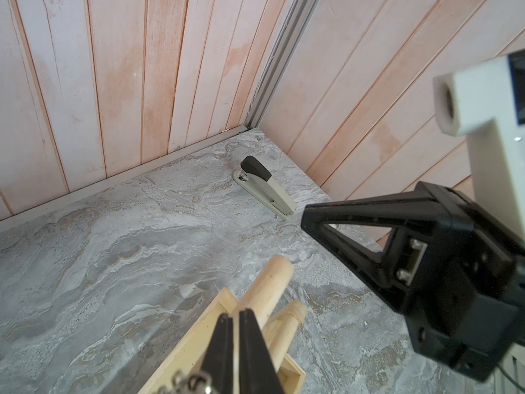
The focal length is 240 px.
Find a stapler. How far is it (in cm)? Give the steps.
Location: (265, 186)
Opposite edges: (240, 166), (294, 210)
Size in pixels = √((294 - 240)² + (210 - 166)²) = 70 px
True size ≈ 14.0 cm
Distance = focal length × true size / size in pixels = 240 × 14.0 / 70 = 48.0 cm
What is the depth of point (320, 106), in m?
0.578
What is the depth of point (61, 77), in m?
0.283
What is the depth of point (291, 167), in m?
0.627
